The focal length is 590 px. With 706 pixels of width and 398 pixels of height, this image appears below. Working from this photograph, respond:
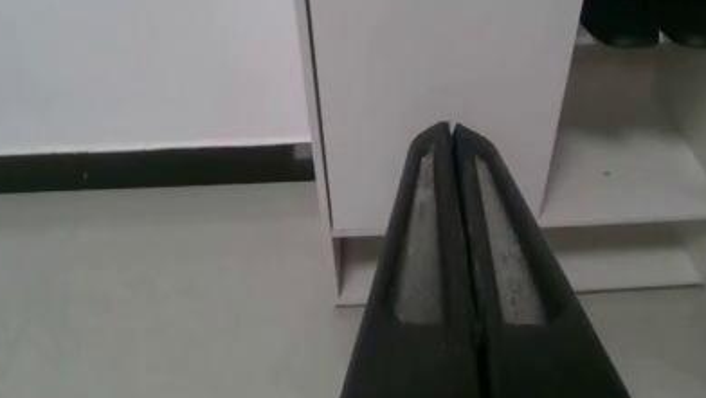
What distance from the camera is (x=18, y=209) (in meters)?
0.834

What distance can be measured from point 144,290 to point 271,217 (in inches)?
6.85

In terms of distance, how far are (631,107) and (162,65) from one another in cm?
58.9

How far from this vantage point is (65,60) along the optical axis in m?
0.726

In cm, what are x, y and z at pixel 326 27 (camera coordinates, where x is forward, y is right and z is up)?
(44.1, -1.9, 12.8)

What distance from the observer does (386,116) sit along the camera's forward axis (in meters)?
0.500

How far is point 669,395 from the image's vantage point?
0.597 metres

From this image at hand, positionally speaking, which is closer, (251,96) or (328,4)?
(328,4)

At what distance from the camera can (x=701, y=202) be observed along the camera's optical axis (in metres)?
0.606

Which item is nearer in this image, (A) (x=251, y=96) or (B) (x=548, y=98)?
(B) (x=548, y=98)

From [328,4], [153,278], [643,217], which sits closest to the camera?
[328,4]

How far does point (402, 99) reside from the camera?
48.9 cm

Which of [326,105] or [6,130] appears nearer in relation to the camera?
[326,105]

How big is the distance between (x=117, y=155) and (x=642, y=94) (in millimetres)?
697

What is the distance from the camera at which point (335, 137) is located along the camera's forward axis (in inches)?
20.05

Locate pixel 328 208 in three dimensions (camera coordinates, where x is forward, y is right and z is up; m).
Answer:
(0.564, -0.022, -0.008)

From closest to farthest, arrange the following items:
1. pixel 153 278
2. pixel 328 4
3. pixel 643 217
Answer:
pixel 328 4
pixel 643 217
pixel 153 278

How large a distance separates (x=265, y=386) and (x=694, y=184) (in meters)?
0.512

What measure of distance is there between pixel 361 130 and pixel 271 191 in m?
0.344

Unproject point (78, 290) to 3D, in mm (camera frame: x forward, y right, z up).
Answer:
(735, -322, -107)

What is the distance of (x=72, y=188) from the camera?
84.0 centimetres

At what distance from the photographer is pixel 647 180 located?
2.100ft

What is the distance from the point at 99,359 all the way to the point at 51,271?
0.155m
